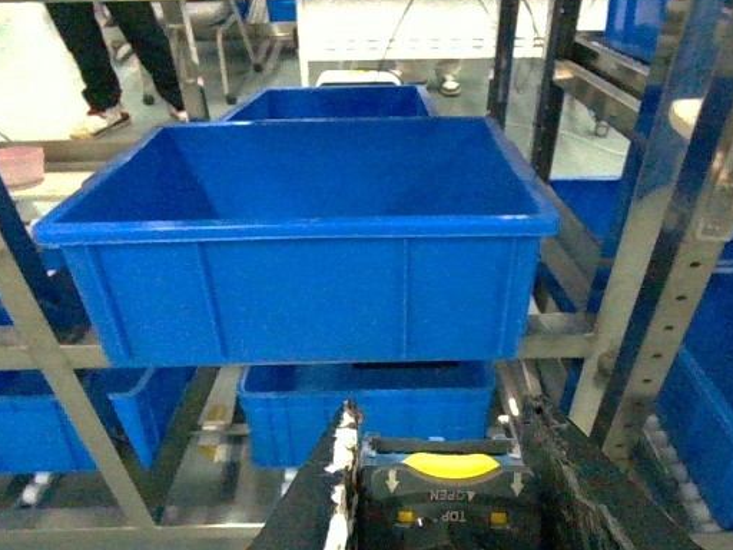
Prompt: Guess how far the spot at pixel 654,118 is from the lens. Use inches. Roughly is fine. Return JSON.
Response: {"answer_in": 20}

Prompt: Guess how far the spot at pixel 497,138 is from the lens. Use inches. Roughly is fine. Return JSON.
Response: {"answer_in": 28}

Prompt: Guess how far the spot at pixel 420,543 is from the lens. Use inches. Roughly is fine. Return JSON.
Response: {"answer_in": 3}

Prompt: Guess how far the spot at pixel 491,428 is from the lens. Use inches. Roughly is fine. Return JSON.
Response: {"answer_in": 44}

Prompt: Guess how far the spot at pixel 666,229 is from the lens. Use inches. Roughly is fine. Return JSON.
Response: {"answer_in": 23}

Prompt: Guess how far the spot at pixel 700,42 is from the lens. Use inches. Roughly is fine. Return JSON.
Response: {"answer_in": 19}

